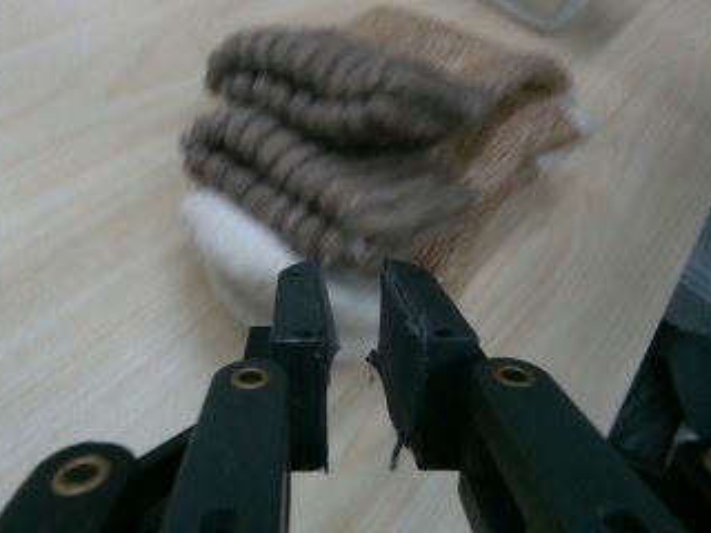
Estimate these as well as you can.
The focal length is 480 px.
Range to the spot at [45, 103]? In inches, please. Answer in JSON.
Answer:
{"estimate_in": 7.6}
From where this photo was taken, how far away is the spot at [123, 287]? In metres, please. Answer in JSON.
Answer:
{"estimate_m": 0.161}
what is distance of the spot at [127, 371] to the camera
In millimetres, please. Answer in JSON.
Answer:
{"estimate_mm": 147}
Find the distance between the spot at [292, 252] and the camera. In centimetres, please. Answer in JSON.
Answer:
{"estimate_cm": 12.3}
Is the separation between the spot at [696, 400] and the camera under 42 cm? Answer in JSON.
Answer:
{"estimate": true}
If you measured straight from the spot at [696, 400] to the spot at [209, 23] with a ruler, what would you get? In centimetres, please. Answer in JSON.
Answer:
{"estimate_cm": 38.0}
